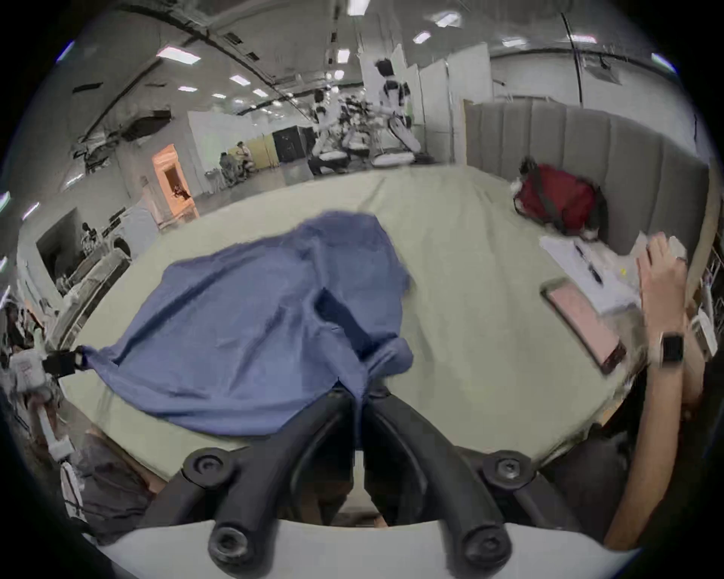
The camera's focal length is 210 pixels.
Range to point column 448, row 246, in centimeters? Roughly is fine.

35

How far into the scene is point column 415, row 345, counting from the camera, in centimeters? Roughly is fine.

22

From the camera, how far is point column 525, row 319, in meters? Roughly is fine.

0.22

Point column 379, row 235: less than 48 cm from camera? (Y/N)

Y

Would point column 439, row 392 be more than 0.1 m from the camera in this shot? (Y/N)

Y

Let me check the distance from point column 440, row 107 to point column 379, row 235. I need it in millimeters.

3644

